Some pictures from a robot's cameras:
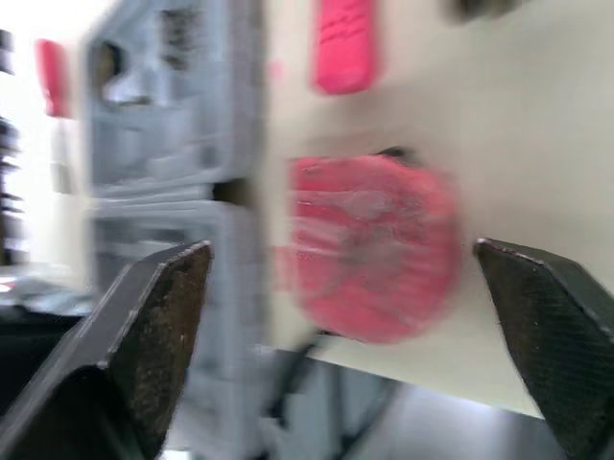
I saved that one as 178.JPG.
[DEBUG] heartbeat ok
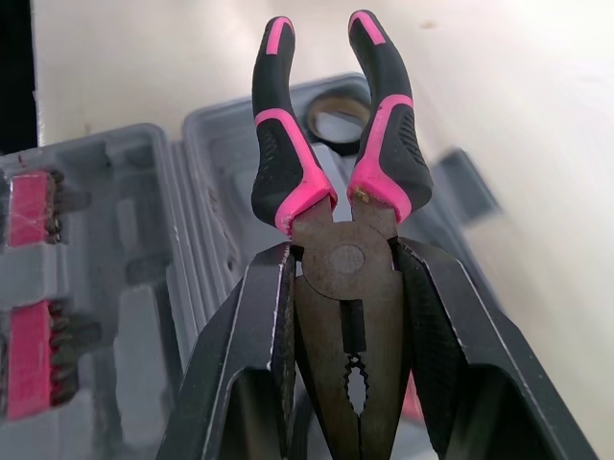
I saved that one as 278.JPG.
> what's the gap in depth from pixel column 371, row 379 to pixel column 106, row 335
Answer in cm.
9 centimetres
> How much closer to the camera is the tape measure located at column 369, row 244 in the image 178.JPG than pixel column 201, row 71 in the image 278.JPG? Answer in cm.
15 centimetres
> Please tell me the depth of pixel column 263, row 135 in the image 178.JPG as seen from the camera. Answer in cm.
16 centimetres
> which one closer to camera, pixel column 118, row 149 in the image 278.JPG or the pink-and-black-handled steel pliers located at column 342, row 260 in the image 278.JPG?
the pink-and-black-handled steel pliers located at column 342, row 260 in the image 278.JPG
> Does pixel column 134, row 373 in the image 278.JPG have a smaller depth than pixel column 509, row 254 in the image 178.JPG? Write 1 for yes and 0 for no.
0
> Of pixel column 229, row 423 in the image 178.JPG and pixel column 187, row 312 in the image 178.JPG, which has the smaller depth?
pixel column 187, row 312 in the image 178.JPG
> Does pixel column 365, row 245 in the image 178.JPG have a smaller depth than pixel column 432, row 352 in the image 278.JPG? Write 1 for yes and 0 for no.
0
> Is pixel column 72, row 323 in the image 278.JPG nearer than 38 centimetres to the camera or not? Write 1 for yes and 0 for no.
1
